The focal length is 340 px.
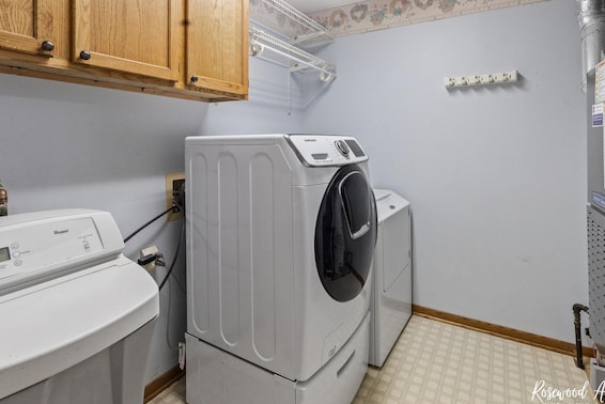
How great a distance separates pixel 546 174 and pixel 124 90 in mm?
2479

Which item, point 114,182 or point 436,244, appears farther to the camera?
point 436,244

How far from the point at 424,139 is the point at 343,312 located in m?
1.57

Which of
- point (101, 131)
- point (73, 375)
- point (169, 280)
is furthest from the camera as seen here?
point (169, 280)

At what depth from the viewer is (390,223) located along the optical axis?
2.11 m

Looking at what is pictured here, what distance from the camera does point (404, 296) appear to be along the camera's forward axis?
8.03 ft

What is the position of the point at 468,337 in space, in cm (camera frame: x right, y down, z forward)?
(117, 95, 238)

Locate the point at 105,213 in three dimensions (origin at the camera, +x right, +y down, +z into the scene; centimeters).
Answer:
(-71, 4, 125)

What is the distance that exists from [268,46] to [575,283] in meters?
2.50

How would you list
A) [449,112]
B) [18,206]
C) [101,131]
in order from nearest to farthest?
[18,206] < [101,131] < [449,112]

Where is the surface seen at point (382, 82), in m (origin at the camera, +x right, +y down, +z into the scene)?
(0.62, -0.93, 2.66)

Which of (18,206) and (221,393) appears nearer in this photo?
(18,206)

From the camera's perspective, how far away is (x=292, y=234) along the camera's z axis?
4.23ft

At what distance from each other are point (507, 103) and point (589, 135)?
0.98 m

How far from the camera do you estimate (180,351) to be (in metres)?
1.89

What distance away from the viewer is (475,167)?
93.8 inches

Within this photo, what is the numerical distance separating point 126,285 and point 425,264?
2.20 metres

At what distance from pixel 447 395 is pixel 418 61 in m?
2.19

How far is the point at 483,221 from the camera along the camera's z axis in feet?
7.85

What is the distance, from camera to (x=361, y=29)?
2692mm

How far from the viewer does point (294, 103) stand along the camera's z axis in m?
2.94

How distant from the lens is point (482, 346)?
2268 millimetres
